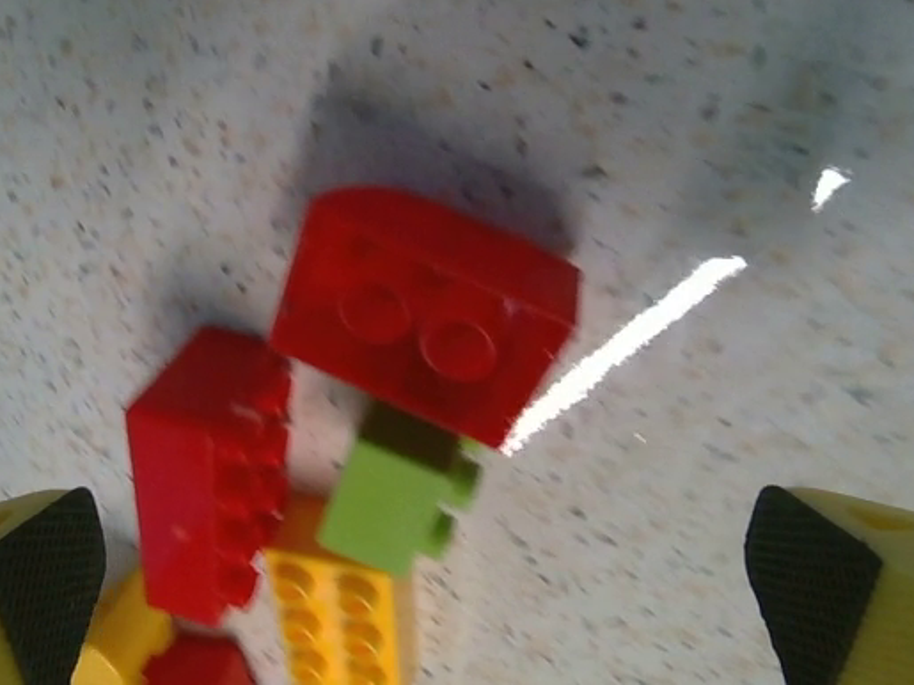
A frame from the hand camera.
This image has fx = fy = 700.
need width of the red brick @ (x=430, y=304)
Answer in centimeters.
Approximately 4.7 centimeters
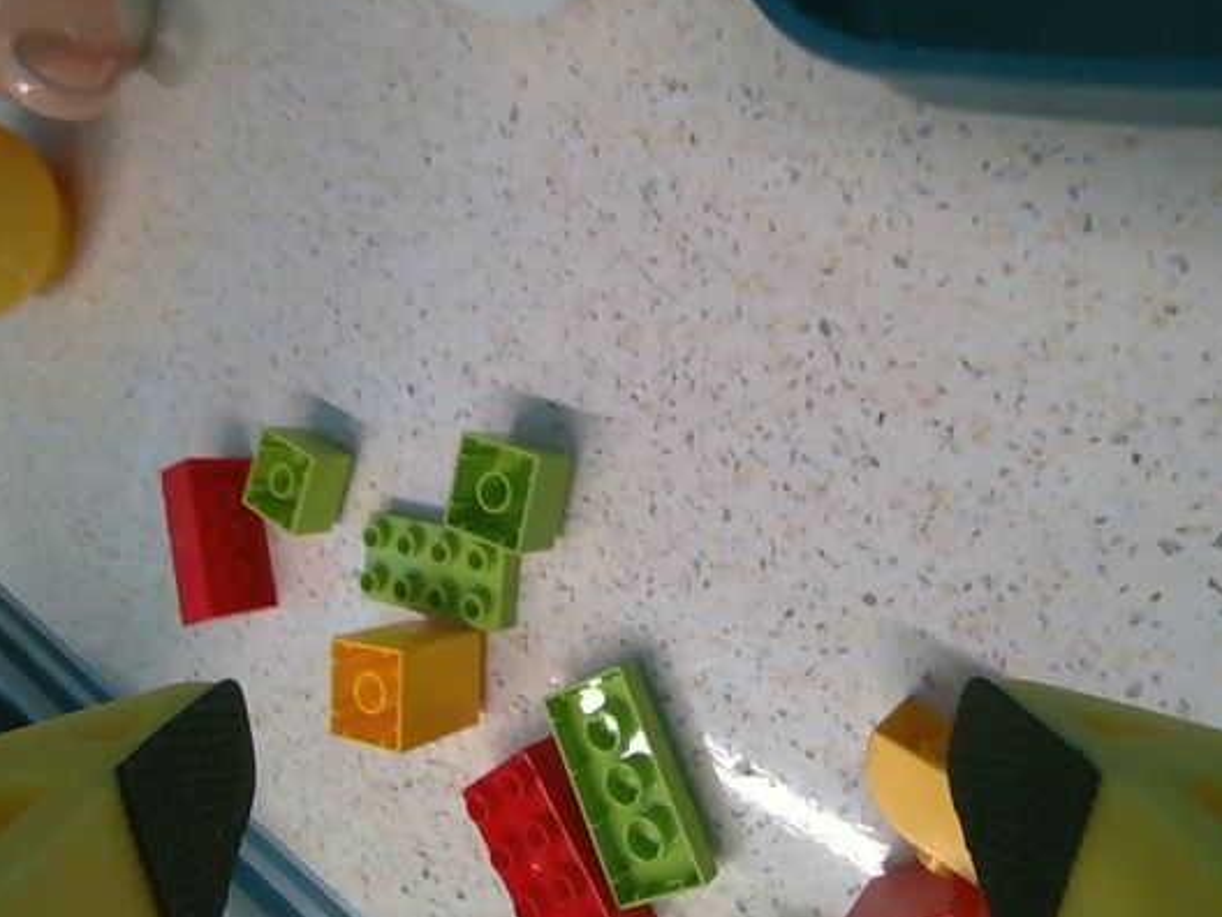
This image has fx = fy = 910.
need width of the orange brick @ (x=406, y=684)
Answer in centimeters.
Approximately 4.8 centimeters
